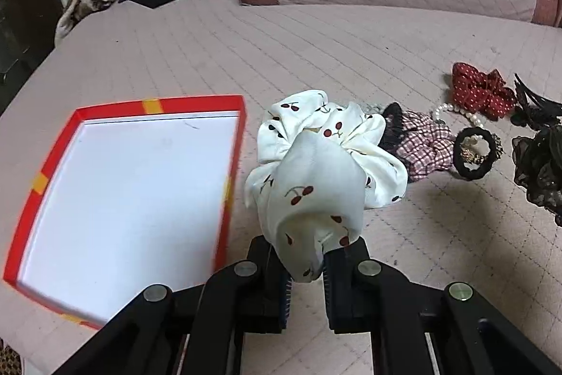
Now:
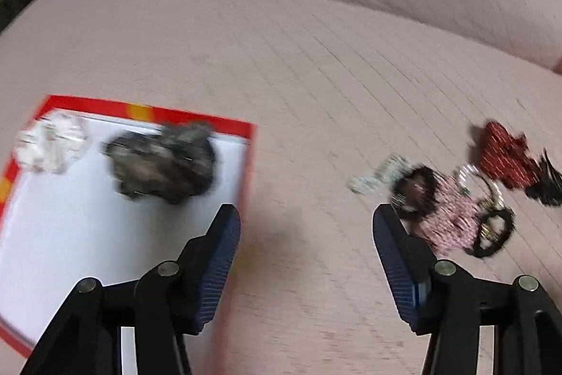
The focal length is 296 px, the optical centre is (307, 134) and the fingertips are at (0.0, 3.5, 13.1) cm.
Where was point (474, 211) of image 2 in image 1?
[451, 134]
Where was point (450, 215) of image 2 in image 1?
[425, 139]
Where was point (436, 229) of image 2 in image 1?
[411, 152]
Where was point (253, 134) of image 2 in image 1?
[244, 106]
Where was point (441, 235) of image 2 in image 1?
[417, 156]
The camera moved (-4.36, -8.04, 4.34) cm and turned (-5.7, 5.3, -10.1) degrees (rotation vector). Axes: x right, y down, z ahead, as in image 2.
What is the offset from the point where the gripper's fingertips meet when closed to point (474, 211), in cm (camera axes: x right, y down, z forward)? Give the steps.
In image 1: (451, 134)
Lens distortion: too large to triangulate
Depth by eye ≈ 24.9 cm
Right of the camera ≈ 16.4 cm
Down from the camera ≈ 7.6 cm
From the fingertips = (right, down, depth) - fingertips = (16.4, 7.6, 24.9) - (0.0, 3.5, 13.1) = (16.4, 4.1, 11.8) cm
Between the fingers? no
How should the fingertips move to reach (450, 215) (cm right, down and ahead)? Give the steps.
In image 1: (425, 139)
Lens distortion: too large to triangulate
Depth by eye ≈ 24.2 cm
Right of the camera ≈ 13.2 cm
Down from the camera ≈ 7.5 cm
From the fingertips = (right, down, depth) - fingertips = (13.2, 7.5, 24.2) - (0.0, 3.5, 13.1) = (13.2, 4.0, 11.1) cm
Between the fingers? no
